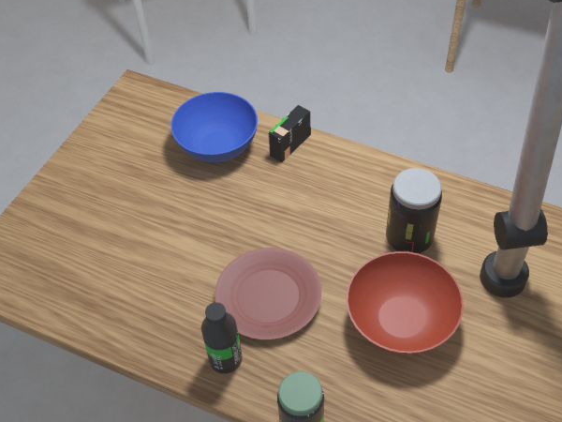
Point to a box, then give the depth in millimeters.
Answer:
(289,133), 1443 millimeters

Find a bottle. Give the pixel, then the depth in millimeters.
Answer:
[221, 339], 1126 millimeters

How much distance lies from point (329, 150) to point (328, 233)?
0.20 metres

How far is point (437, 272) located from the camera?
1256mm

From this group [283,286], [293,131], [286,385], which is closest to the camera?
[286,385]

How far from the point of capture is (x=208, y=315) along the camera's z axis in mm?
1105

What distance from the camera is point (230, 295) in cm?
128.8

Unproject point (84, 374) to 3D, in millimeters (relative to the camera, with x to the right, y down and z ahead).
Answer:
(-496, 414, 1945)

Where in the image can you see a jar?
(413, 210)

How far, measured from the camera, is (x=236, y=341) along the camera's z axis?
3.807ft

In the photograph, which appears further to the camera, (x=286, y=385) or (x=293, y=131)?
(x=293, y=131)

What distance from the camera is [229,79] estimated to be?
2592 millimetres

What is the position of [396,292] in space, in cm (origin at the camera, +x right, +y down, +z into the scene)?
(19.7, 13.8, 128.2)

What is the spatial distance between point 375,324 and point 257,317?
0.20 metres

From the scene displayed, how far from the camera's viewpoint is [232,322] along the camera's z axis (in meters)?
1.14

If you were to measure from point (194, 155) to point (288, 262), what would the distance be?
0.28 meters

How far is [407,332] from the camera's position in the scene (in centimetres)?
123.6

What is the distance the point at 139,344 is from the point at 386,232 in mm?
467

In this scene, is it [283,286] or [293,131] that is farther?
[293,131]

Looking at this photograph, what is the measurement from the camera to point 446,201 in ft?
4.61
